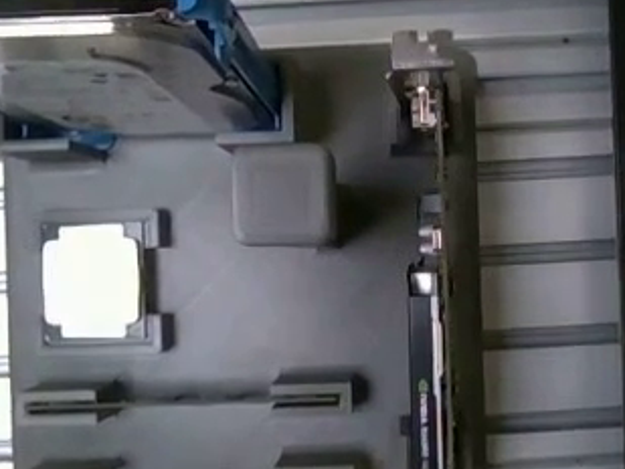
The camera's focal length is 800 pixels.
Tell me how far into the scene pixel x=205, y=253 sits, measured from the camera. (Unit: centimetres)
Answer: 37.3 cm.
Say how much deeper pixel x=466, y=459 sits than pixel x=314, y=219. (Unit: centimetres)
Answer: 9.2 cm.
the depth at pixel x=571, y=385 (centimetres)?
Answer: 35.8 cm.
